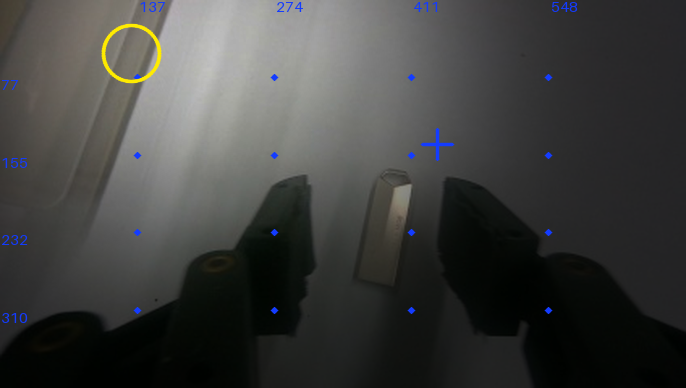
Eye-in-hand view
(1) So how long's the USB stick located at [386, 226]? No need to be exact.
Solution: 4 cm
